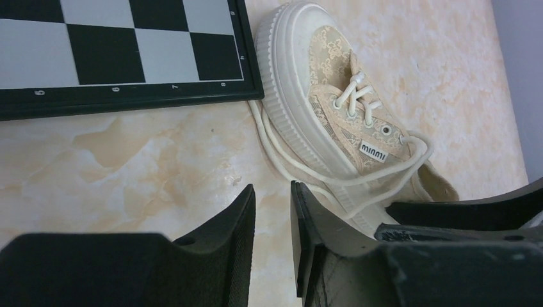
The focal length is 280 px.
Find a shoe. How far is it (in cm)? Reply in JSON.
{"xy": [360, 153], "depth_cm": 22.8}
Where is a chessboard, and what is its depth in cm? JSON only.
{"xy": [100, 55], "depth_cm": 16.1}
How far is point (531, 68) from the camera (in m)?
0.622
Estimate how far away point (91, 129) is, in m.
0.172
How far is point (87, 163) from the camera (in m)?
0.169
